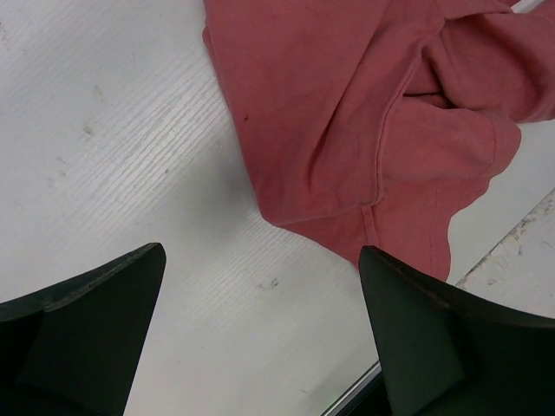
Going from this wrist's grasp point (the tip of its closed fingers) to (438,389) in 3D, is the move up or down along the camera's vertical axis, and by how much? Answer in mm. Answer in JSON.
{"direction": "down", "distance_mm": 26}

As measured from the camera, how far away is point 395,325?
0.11 m

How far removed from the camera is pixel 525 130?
31.0 centimetres

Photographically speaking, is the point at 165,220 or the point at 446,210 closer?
the point at 165,220

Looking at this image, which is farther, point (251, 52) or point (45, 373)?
point (251, 52)

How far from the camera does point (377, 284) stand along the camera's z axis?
12.6 cm

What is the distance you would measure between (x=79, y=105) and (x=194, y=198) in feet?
0.35

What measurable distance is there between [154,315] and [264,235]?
11.4 cm

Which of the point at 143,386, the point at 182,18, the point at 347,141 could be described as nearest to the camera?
the point at 347,141

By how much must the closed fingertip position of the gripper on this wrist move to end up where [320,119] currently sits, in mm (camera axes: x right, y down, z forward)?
(37, -81, 80)

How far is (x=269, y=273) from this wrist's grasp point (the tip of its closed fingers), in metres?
0.15

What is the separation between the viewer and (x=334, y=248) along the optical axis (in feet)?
0.96

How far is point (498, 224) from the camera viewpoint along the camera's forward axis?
325mm

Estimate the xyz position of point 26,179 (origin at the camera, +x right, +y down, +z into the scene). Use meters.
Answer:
(-0.182, -0.025, 0.247)

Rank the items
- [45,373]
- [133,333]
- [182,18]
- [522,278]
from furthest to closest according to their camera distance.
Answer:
[522,278] → [182,18] → [133,333] → [45,373]

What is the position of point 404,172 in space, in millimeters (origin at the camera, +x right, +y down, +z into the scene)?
(90, -29, 233)

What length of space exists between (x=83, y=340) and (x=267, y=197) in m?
0.18

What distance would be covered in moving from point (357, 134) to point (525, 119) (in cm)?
16.5

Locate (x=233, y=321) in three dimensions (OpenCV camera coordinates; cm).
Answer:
(-3.5, 9.6, 29.8)

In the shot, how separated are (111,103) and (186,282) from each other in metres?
0.15

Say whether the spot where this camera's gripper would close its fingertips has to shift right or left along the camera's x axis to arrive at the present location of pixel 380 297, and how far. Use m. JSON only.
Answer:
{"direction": "right", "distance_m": 0.044}

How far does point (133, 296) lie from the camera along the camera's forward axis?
0.390 feet

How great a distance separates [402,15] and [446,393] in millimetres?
241

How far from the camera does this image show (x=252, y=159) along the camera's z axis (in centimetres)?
24.7

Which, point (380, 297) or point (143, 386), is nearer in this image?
point (380, 297)

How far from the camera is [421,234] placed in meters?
0.30

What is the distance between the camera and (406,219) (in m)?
0.29
